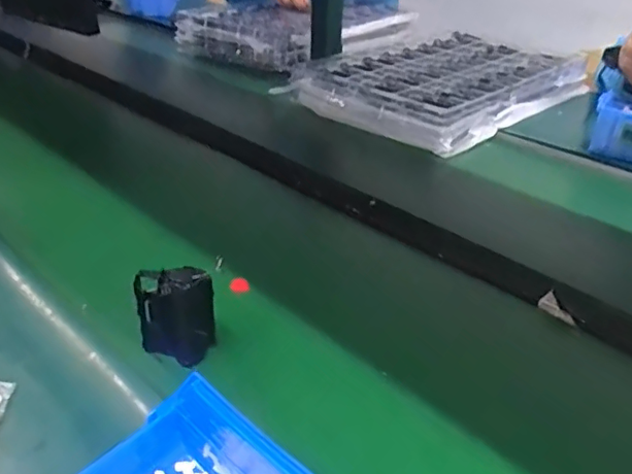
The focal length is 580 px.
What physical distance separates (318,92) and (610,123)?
1.413 ft

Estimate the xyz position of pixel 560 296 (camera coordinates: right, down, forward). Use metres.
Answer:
(0.217, 0.053, 0.514)

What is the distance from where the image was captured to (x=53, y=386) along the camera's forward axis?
0.406 meters

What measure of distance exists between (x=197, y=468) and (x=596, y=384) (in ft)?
1.176

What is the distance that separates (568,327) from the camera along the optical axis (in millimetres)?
519

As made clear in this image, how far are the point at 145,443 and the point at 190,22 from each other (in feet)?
3.554

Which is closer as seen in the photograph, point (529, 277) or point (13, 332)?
point (13, 332)

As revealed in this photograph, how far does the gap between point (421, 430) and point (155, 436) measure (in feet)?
0.607

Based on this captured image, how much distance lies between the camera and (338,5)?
1024mm

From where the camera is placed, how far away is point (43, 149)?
0.968m

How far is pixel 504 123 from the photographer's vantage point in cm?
87.4

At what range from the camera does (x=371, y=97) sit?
0.888 meters

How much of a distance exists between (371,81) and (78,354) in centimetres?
64.3

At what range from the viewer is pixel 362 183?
3.170ft

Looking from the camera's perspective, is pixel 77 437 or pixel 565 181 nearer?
pixel 77 437

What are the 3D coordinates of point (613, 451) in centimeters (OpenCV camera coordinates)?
(25.7, 18.6, 50.1)

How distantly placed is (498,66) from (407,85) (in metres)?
0.225

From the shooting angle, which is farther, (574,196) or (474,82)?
(474,82)

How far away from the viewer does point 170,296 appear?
0.440 m

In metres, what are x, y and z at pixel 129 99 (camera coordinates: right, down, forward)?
(-0.340, -0.251, 1.056)

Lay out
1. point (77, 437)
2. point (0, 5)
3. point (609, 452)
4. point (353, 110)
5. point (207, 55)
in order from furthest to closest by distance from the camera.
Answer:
point (0, 5)
point (207, 55)
point (353, 110)
point (609, 452)
point (77, 437)

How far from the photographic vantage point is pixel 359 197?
65.0 cm

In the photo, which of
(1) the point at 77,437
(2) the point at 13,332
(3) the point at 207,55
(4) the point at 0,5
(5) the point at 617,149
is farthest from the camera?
(4) the point at 0,5
